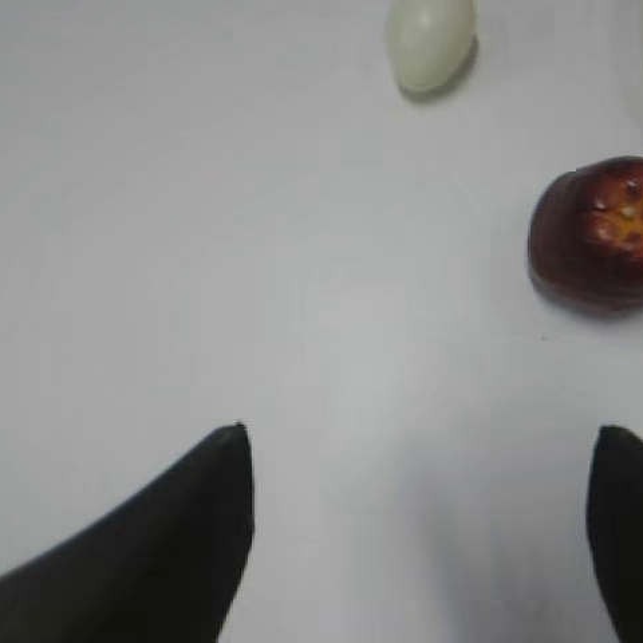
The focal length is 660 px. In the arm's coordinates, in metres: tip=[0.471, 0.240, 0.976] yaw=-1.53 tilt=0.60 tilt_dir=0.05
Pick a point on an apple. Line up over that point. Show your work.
Apple: pixel (612, 235)
Going straight down, the gripper lands at: (417, 470)
Gap right in the image ~ 0.078 m
Gap up in the image ~ 0.094 m
Image right, in the arm's axes = (cos(yaw), sin(yaw)) = (cos(-1.53), sin(-1.53)) = (0.041, -0.999)
Image up, in the arm's axes = (-sin(yaw), cos(yaw)) = (0.999, 0.041)
Move = gap right * image right + gap up * image up = 0.078 * (0.041, -0.999) + 0.094 * (0.999, 0.041) = (0.097, -0.074) m
New position = tip + move = (0.471, 0.240) + (0.097, -0.074) = (0.568, 0.166) m
Length of the move = sqrt(0.097**2 + (-0.074)**2) = 0.122 m
Already lined up (within 0.02 m)? 0.122 >= 0.02, so no
